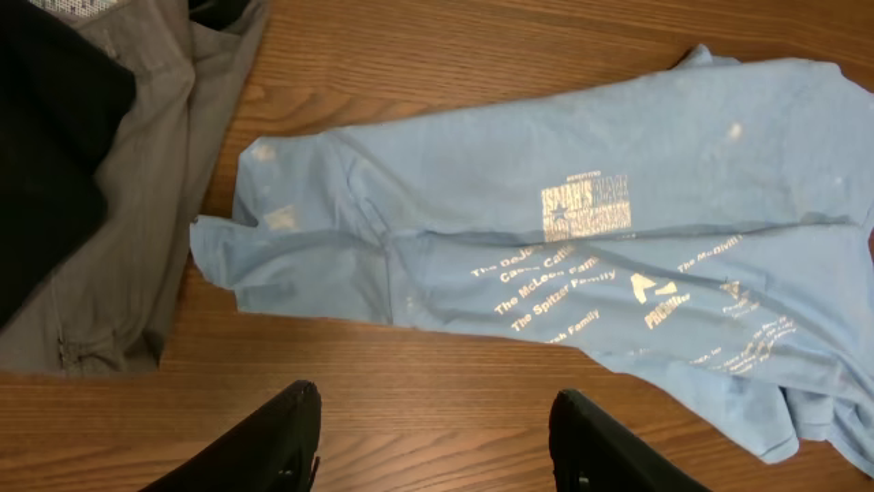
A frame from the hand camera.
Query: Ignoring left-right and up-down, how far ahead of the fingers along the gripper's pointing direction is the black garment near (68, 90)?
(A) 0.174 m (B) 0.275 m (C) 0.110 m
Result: (A)
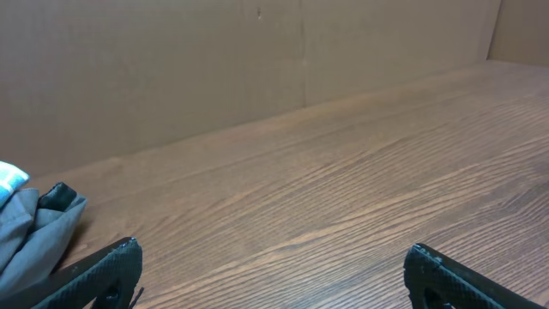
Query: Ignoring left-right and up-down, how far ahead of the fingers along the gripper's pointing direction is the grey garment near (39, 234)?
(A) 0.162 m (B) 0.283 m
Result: (A)
